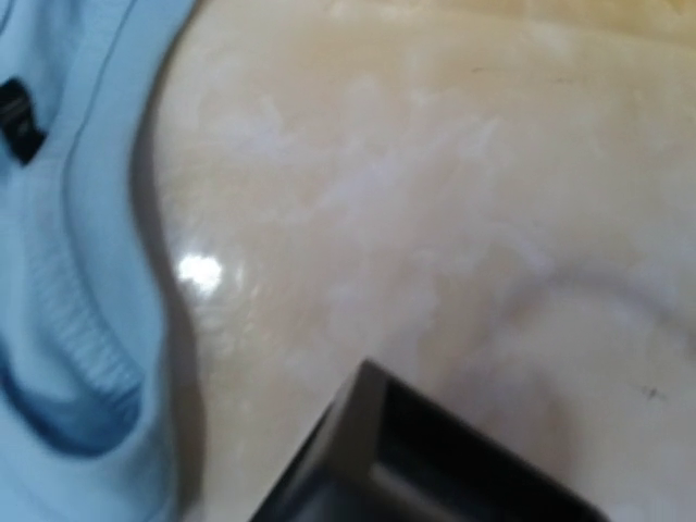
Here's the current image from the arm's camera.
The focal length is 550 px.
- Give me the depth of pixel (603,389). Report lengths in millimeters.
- Around 130 millimeters.
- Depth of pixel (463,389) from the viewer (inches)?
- Around 5.1 inches.
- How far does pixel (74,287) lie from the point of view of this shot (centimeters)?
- Around 12.2 centimeters.
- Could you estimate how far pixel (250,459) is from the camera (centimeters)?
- Around 12.8 centimeters.
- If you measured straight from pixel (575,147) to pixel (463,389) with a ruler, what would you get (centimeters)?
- Around 7.2 centimeters.
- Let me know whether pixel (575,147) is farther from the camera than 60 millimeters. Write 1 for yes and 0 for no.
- 1
